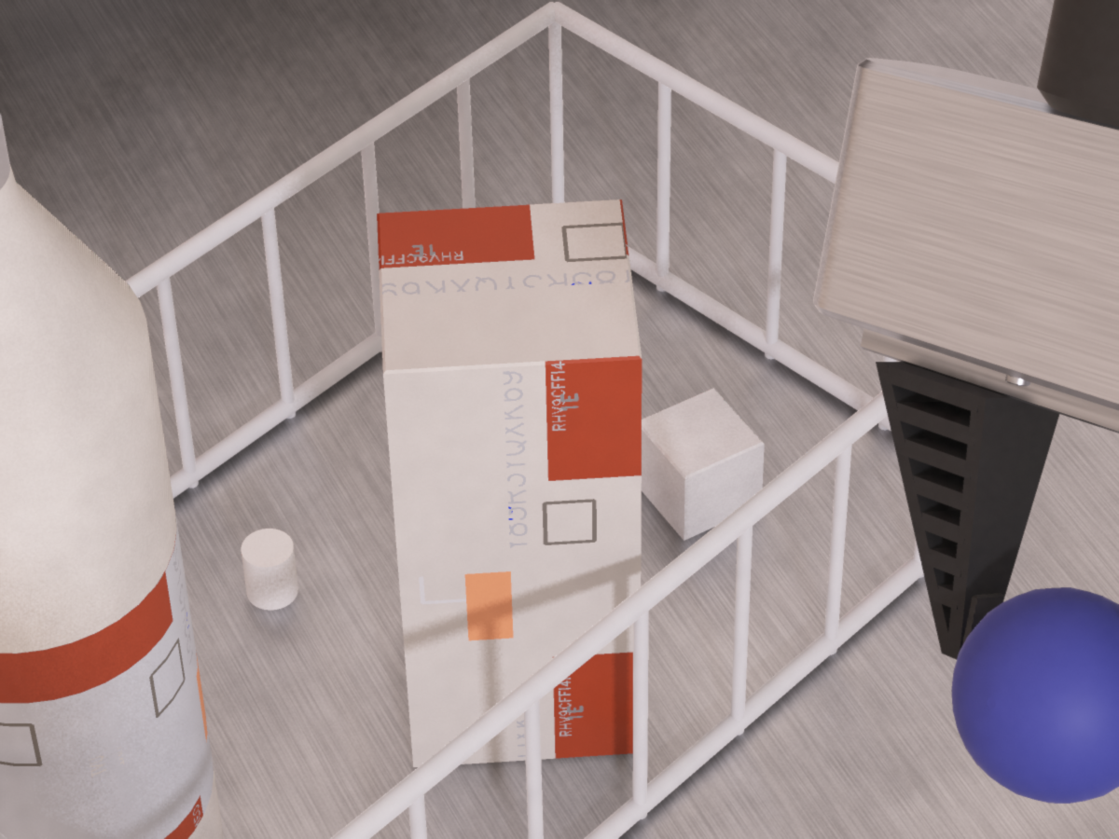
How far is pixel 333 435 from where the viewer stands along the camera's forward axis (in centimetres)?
116.0

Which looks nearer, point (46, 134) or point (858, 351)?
point (858, 351)

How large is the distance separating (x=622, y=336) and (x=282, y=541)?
0.697 feet

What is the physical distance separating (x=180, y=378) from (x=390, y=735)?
0.150 meters

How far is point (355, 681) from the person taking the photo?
1.076m

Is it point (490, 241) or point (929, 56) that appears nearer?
point (490, 241)

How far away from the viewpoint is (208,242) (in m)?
1.075

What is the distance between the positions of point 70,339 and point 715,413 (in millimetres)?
342

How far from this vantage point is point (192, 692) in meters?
0.952

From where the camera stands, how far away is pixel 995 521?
0.631 m

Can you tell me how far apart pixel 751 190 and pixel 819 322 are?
0.080m

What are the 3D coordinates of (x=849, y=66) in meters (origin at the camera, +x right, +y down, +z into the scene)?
(0.121, -0.147, 1.308)

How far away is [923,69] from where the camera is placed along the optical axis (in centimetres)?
64.0

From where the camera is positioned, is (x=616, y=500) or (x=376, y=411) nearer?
(x=616, y=500)

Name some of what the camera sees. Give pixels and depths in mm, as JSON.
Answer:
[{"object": "ball", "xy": [1043, 694], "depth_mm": 602}, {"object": "cube", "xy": [699, 462], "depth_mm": 1101}]

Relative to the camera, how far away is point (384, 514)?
1131mm

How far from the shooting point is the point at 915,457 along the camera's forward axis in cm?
63.5

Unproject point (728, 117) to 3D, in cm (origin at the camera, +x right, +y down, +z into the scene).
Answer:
(6.0, -10.8, 112.0)
